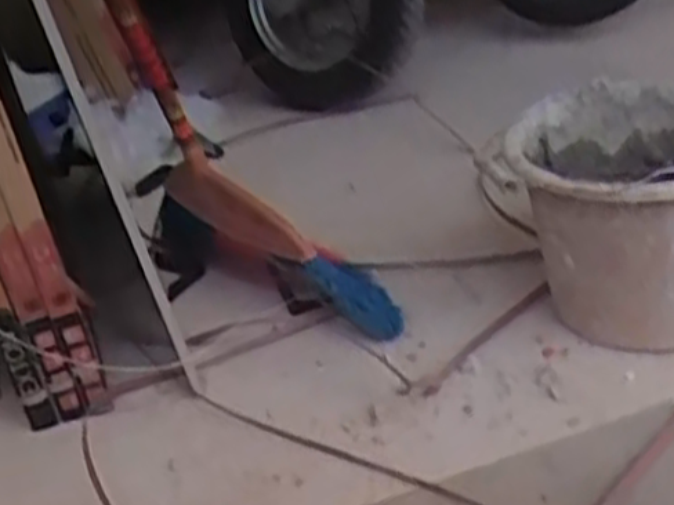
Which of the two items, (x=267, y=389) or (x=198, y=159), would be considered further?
(x=198, y=159)

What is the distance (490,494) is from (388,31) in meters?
0.905

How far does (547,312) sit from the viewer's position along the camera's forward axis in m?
1.050

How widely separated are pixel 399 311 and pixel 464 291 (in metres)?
0.089

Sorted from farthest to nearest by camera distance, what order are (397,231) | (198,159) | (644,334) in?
1. (397,231)
2. (198,159)
3. (644,334)

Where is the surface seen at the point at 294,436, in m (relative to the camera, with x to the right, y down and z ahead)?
(-0.038, 0.169, 0.922)

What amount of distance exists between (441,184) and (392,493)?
0.859 m

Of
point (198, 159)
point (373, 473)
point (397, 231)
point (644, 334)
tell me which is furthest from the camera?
point (397, 231)

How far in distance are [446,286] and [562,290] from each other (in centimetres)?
16.1

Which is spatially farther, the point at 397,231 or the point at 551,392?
the point at 397,231

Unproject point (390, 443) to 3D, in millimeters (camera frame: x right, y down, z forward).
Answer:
(47, 169, 887)

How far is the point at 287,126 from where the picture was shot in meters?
1.645

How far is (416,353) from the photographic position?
1001 millimetres

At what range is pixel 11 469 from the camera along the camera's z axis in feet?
3.024

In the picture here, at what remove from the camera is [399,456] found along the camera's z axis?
874mm

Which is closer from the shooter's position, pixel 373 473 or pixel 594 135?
pixel 373 473

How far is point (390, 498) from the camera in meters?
0.831

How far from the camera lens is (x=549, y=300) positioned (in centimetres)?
106.7

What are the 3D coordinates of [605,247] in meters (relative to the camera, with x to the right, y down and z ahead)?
(0.249, -0.004, 0.919)

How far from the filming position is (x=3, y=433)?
98.0 cm

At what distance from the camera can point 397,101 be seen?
173.8 centimetres

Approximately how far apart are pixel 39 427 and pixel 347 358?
307 mm

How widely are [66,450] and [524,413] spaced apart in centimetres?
42.4
